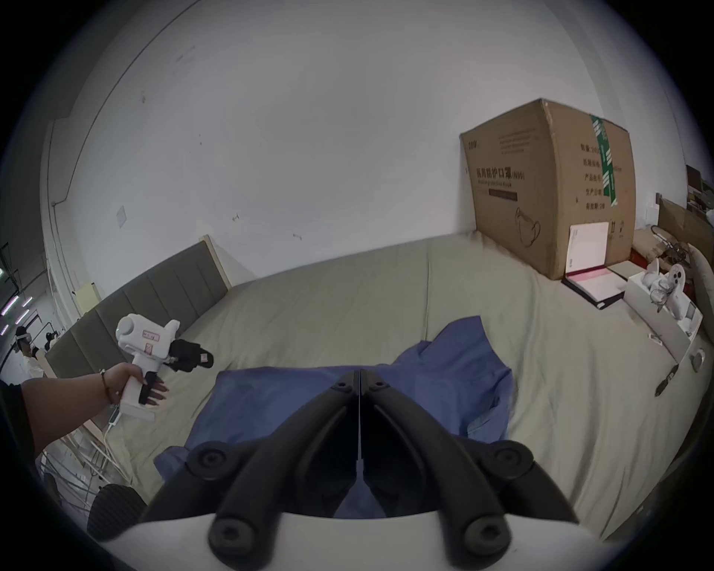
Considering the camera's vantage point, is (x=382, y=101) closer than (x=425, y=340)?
No

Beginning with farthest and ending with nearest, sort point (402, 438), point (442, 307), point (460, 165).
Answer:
1. point (460, 165)
2. point (442, 307)
3. point (402, 438)

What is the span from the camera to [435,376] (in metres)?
0.319

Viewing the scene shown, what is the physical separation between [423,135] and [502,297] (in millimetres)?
820

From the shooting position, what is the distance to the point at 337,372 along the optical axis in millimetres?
387

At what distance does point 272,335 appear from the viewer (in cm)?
57.3

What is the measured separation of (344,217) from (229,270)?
0.827 meters

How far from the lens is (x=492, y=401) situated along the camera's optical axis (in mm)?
242

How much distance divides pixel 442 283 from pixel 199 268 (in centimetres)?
122.4

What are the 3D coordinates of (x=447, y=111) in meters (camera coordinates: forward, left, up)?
(0.720, -0.432, 0.835)

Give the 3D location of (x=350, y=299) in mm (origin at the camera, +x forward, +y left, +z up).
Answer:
(649, 19, -41)

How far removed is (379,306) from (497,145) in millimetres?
698

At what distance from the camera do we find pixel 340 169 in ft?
2.980

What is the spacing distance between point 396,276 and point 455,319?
30.4 cm

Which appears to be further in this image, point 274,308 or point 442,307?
point 274,308

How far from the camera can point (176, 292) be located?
80.4cm

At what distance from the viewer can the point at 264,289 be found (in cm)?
96.2

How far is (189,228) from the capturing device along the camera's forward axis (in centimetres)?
108.8

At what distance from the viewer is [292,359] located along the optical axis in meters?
0.456

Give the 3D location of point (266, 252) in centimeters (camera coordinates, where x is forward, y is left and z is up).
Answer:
(113.0, 51.6, 18.8)

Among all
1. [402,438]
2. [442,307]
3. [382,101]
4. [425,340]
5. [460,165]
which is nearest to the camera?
[402,438]

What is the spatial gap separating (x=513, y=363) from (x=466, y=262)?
44.5cm
